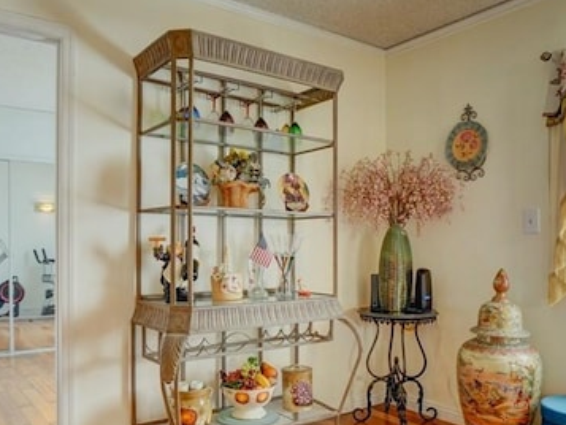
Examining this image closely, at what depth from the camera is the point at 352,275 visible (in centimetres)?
362

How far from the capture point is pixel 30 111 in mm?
5868

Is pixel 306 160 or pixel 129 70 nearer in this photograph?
pixel 129 70

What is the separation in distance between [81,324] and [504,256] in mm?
2306

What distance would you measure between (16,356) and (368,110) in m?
4.11

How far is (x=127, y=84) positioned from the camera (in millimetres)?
2752

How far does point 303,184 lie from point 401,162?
3.29 feet

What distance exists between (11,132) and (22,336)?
2197mm

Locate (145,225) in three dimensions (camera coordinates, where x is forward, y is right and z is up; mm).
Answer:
(2788, -705, -70)

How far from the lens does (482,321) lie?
2821mm

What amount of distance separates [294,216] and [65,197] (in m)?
1.18

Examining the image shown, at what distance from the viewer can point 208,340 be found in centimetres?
298

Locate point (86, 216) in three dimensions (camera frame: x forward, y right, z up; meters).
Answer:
(2.60, -0.93, -0.02)

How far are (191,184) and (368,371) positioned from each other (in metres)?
2.06

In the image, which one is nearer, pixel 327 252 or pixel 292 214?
pixel 292 214

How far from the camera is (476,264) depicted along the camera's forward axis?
326cm

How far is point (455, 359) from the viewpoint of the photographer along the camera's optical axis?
333 cm

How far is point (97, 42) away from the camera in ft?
8.78

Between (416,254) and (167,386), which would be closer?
(167,386)

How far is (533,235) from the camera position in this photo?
2976 millimetres

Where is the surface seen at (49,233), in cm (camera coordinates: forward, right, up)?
(615, -262, -24)
